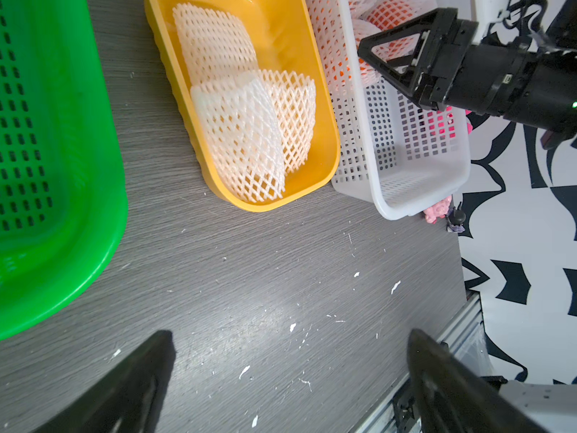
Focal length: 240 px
1. How far away does the spot at x=190, y=397 sit from the point where this was shot in centimetres?
Looks like 24.9 centimeters.
2. How far away does the spot at x=380, y=194 sit from the point where this was shot in centimetres?
Looks like 26.5 centimeters.
3. How far away does the spot at x=152, y=183 sit from the point where this was shot in centimetres?
Looks like 23.0 centimeters.
4. How far away does the spot at x=465, y=84 sit from the point where this was shot in centimetres?
Looks like 23.2 centimeters.
